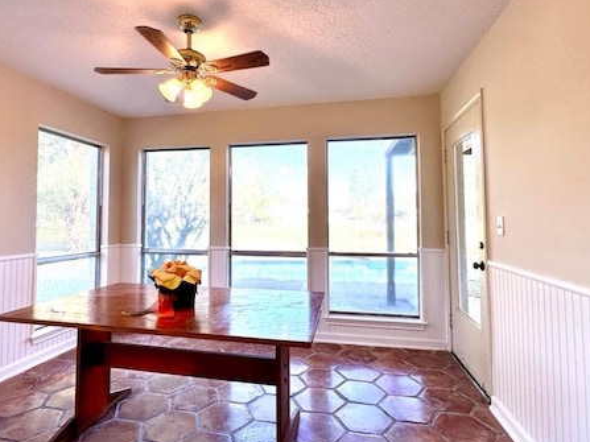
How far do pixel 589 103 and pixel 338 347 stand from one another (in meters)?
2.82

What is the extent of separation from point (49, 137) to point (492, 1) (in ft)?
12.2

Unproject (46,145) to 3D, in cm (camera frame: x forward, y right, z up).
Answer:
(313, -237, 72)

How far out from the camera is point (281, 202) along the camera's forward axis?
390cm

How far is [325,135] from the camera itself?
3.75 metres

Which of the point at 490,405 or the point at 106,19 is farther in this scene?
the point at 490,405

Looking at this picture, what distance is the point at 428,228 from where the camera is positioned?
3.60m

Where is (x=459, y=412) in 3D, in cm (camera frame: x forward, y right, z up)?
(246, 107, -125)

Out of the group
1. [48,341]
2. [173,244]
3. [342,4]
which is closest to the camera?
[342,4]

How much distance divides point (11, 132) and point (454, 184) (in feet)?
12.6

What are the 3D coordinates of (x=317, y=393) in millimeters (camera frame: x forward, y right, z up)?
(2628, 150, -1253)

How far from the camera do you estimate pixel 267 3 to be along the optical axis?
197 centimetres

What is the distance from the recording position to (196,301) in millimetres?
2052

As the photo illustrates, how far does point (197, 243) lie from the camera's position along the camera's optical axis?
4.06m

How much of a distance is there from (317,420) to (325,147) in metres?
2.53

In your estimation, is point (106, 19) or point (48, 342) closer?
point (106, 19)

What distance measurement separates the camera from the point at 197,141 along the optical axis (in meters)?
3.96

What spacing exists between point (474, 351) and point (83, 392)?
9.13ft

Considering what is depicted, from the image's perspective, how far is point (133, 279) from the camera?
13.3 ft

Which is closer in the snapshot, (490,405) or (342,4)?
(342,4)

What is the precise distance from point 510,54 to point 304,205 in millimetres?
2231

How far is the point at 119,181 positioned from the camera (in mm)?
4056

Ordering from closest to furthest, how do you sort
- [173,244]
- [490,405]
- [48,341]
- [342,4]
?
[342,4], [490,405], [48,341], [173,244]
